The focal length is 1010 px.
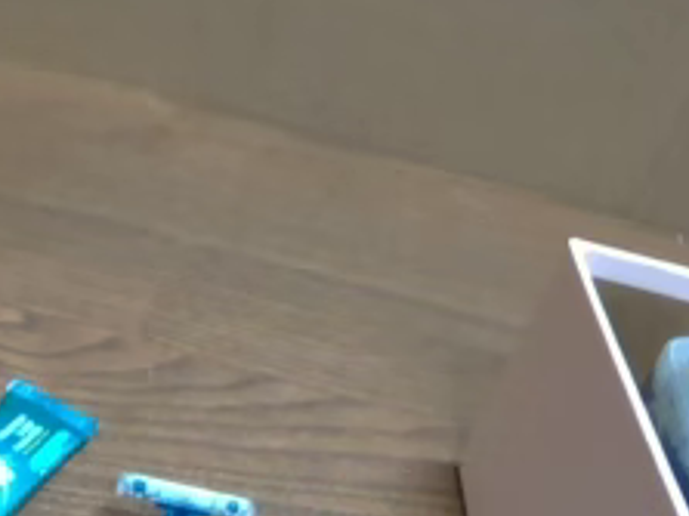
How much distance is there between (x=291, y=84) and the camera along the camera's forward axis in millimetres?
609

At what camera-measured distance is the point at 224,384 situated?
1.295 ft

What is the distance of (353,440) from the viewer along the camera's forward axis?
1.285 ft

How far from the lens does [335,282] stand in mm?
485

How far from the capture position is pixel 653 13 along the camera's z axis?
59.2cm

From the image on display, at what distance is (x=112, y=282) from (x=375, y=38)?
247mm

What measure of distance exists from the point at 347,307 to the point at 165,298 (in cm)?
8.7

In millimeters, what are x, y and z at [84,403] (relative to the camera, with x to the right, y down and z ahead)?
(-95, 54, 360)

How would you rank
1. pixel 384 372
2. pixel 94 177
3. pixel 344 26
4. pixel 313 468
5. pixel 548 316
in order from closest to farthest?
pixel 548 316 < pixel 313 468 < pixel 384 372 < pixel 94 177 < pixel 344 26

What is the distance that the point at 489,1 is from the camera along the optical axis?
58.6cm

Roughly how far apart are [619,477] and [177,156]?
33.7 cm

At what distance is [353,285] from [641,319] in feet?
0.53

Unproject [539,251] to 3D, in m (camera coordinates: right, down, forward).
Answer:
(0.103, -0.004, 0.581)

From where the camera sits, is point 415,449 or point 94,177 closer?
point 415,449

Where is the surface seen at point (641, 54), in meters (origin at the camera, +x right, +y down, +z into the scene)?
(0.163, -0.116, 0.605)

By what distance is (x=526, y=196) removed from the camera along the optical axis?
0.64 m

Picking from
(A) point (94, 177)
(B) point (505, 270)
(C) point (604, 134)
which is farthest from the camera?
(C) point (604, 134)

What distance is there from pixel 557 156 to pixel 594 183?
3.0 centimetres

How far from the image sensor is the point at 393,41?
0.60m

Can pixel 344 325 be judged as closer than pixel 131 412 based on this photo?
No

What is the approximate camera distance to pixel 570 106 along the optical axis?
62.0 cm

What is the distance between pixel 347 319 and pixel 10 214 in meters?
0.16

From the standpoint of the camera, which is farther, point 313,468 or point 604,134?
point 604,134
